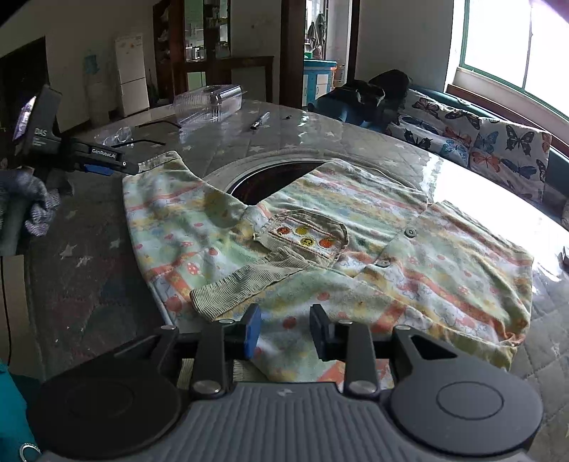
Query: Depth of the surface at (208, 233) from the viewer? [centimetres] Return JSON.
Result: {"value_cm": 26.2}
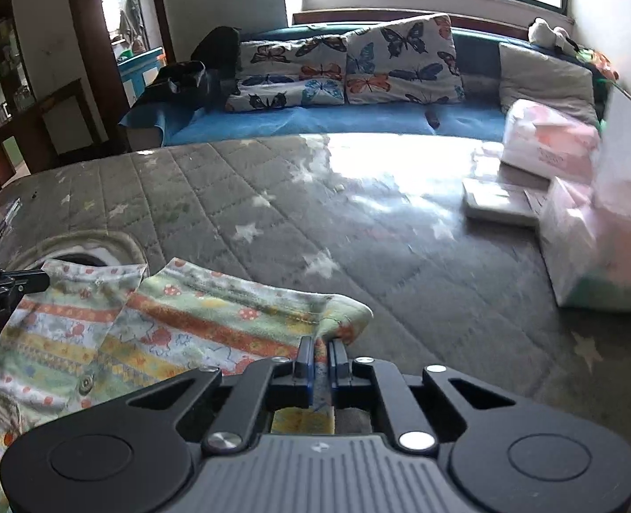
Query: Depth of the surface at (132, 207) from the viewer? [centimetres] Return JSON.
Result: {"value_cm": 32.3}
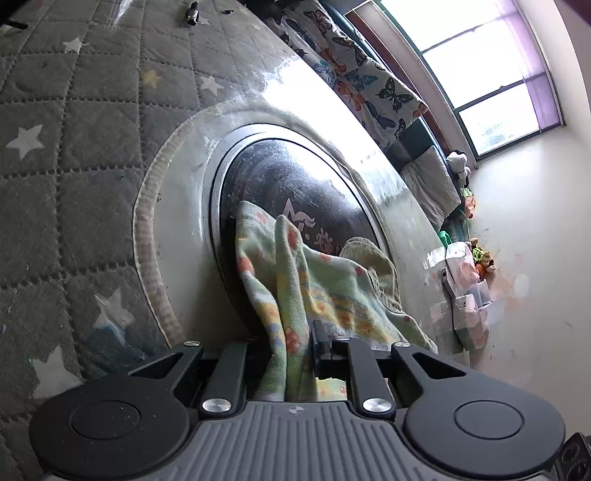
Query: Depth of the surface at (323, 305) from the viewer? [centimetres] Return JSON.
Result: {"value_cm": 18.3}
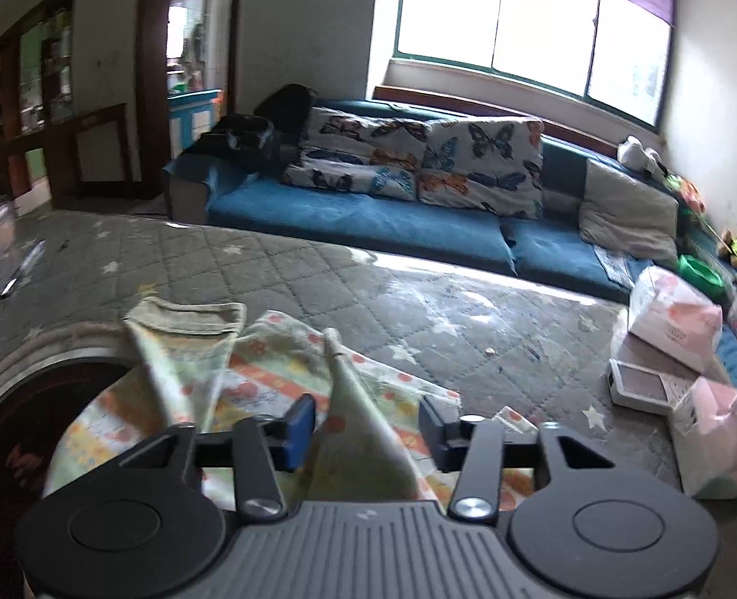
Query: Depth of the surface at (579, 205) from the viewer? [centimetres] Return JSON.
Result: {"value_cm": 154.9}
